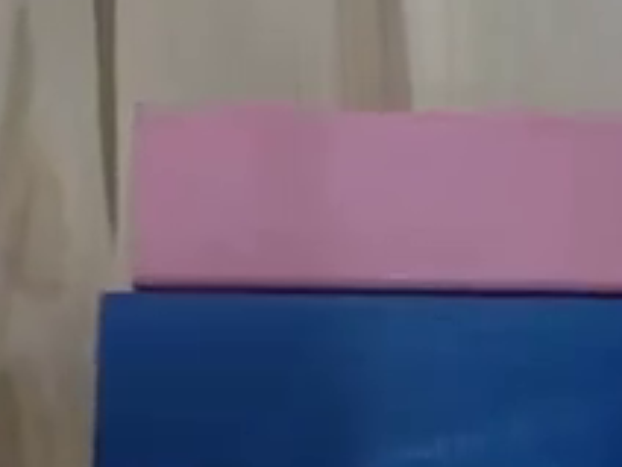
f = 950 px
### please estimate depth for the pink block seen at (415,198)
(in inches)
Looks like 4.9 in.

### How much distance separates the camera from the dark blue block seen at (394,392), in inches?
4.6 in.

### Let me know the depth of pixel (582,371). (in inches)
It's 4.7 in away.

